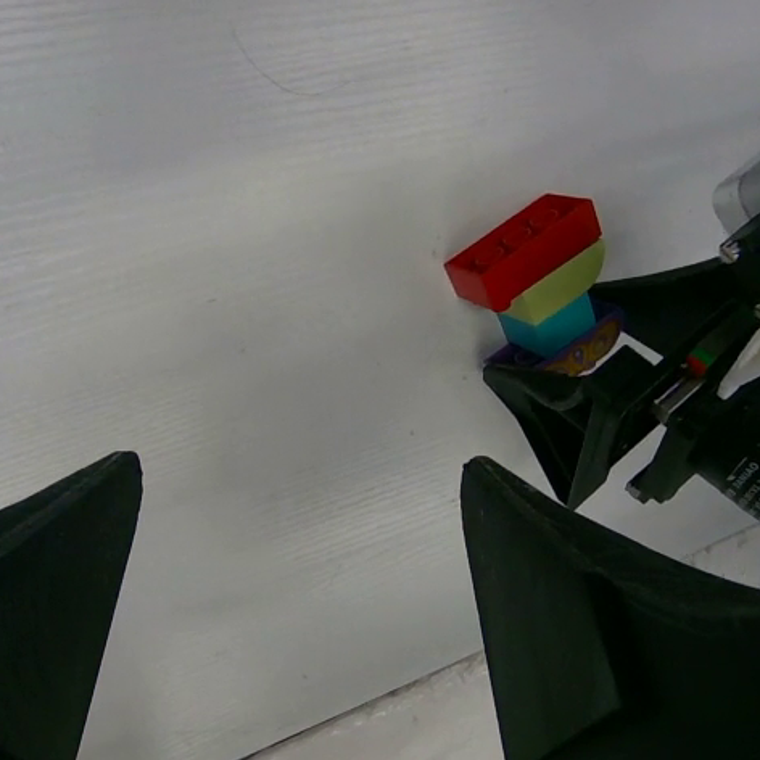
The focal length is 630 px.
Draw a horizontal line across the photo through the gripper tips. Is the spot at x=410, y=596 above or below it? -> below
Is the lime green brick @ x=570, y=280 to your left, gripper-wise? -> no
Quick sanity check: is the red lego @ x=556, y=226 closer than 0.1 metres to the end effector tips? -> no
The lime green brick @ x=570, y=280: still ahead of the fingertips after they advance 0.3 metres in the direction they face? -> no
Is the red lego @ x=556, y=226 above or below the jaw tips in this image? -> above
